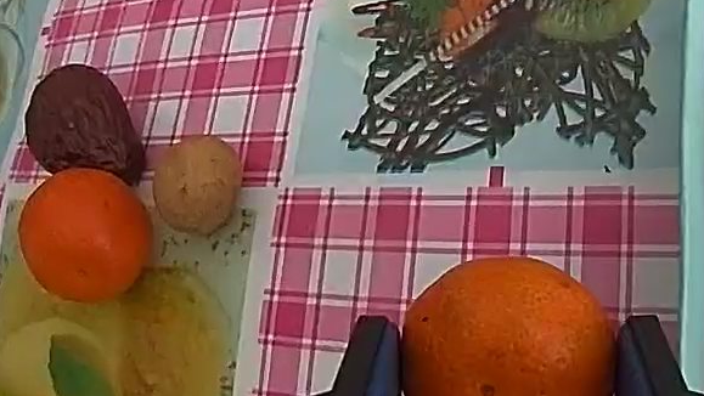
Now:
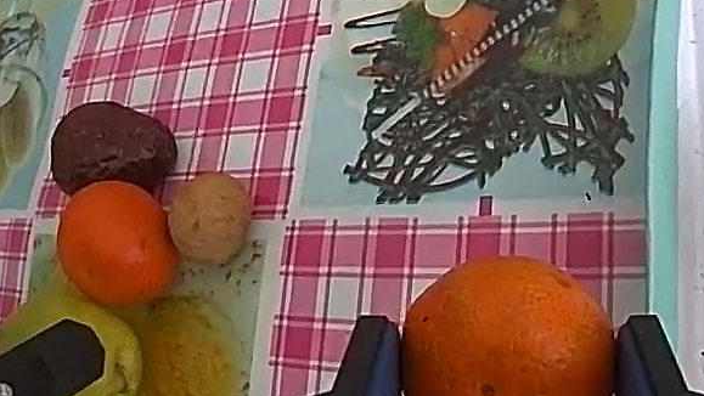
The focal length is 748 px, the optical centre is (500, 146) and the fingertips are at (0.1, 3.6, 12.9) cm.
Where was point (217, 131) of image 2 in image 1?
[205, 93]
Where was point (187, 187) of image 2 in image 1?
[174, 151]
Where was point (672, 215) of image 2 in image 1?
[703, 191]
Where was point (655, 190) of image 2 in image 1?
[689, 164]
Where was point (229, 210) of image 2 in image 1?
[219, 175]
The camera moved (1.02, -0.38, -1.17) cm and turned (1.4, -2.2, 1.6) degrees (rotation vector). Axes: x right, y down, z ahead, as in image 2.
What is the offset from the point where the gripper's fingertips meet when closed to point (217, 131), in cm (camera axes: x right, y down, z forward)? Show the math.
In image 1: (205, 93)
Lens distortion: noticeable, but triangulation still works here
With the camera's turn undone = (205, 93) rotated by (-1.4, 2.2, -1.6) degrees = (237, 120)
Disparity in x = 237 - 217 = 20 px
Pixels from centre = 237 - 500 = -263 px
Depth = (focal length * move right - pixels from centre * move ahead) / disparity = (748 * 1.02 - (-263) * (-1.17)) / 20 = (762.96 - 307.71) / 20 = 455.25 / 20 = 22.8 cm
Right of the camera ≈ -9.1 cm
Down from the camera ≈ -0.5 cm
From the fingertips = (right, down, depth) - fingertips = (-9.1, -0.5, 22.8) - (0.1, 3.6, 12.9) = (-9.2, -4.1, 9.9) cm
Between the fingers? no
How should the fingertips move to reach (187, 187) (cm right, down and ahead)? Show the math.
In image 1: (174, 151)
Lens distortion: noticeable, but triangulation still works here
With the camera's turn undone = (174, 151) rotated by (-1.4, 2.2, -1.6) degrees = (208, 178)
Disparity in x = 208 - 187 = 21 px
Pixels from centre = 208 - 500 = -292 px
Depth = (focal length * move right - pixels from centre * move ahead) / disparity = (748 * 1.02 - (-292) * (-1.17)) / 21 = (762.96 - 341.64) / 21 = 421.32 / 21 = 20.1 cm
Right of the camera ≈ -8.9 cm
Down from the camera ≈ 1.2 cm
From the fingertips = (right, down, depth) - fingertips = (-8.9, 1.2, 20.1) - (0.1, 3.6, 12.9) = (-9.0, -2.4, 7.2) cm
Between the fingers? no
